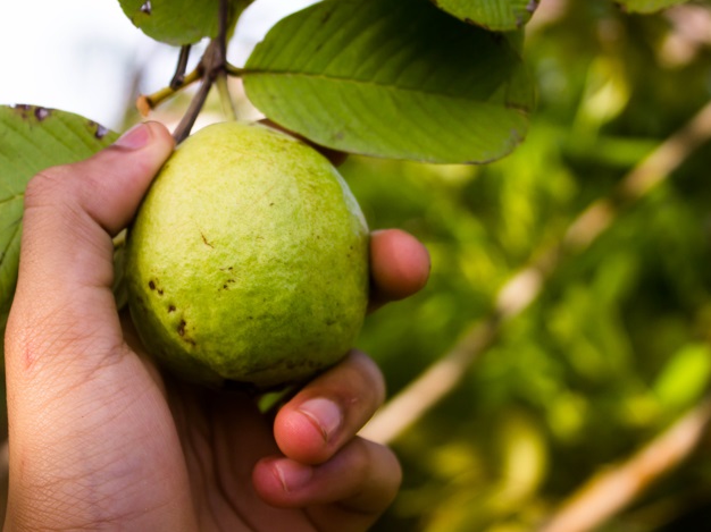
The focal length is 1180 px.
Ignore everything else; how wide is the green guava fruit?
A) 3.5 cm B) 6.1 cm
B
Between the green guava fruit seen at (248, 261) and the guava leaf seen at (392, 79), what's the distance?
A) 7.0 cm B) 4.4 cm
A
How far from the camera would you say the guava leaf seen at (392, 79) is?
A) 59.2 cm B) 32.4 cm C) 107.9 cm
B
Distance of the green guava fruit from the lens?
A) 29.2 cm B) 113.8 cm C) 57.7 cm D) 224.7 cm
A
